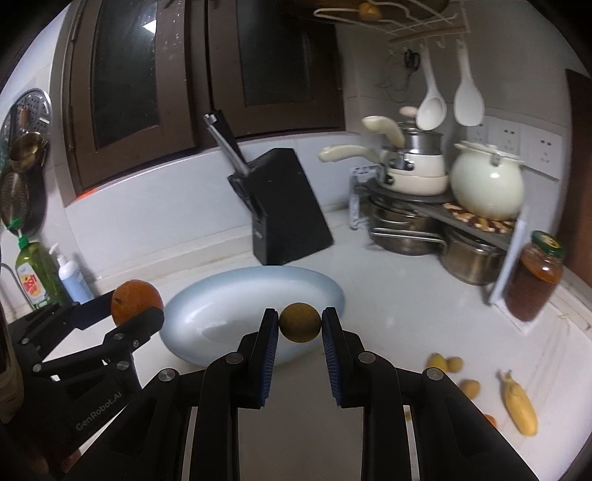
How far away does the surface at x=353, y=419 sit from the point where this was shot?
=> About 200 millimeters.
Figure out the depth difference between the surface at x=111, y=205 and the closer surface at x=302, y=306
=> About 242 millimeters.
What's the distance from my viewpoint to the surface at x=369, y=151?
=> About 381 millimeters.
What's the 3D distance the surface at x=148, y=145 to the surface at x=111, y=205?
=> About 155 millimeters.
